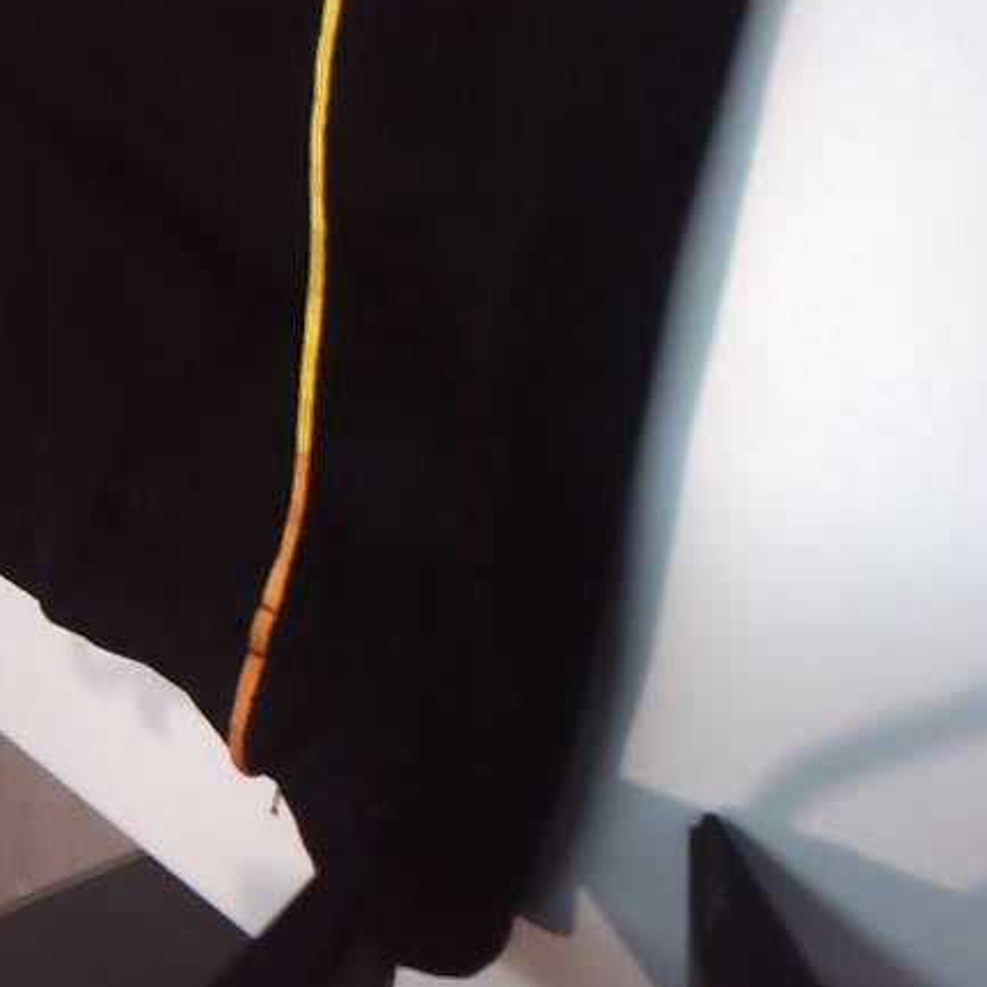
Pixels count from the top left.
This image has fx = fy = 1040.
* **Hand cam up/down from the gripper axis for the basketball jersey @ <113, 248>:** Up
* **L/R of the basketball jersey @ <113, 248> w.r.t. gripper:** Left
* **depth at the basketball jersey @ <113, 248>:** 132 millimeters
